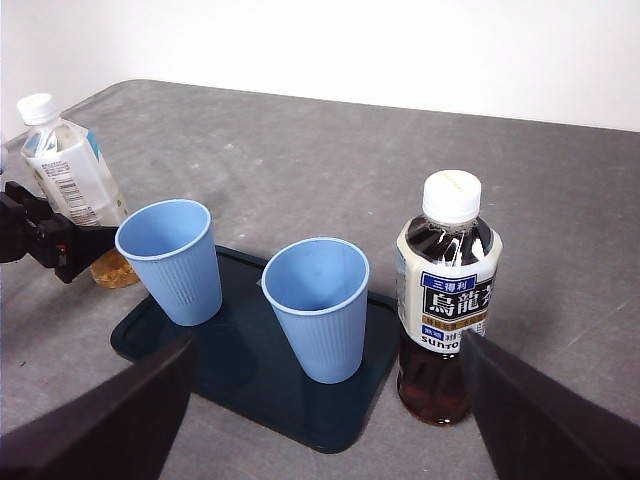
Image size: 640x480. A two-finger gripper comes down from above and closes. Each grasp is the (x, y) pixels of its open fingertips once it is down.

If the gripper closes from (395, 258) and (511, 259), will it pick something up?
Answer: No

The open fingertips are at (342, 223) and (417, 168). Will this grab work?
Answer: No

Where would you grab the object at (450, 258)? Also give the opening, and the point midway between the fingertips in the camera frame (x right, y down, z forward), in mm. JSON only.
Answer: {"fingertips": [[382, 231], [520, 247]], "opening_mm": 76, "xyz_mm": [68, 0, 257]}

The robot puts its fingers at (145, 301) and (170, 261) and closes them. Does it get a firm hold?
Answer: Yes

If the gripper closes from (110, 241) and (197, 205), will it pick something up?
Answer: No

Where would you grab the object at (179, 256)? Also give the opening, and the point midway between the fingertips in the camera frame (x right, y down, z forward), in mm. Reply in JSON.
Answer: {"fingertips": [[126, 274], [218, 231]], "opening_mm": 90, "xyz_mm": [-144, 12, 422]}

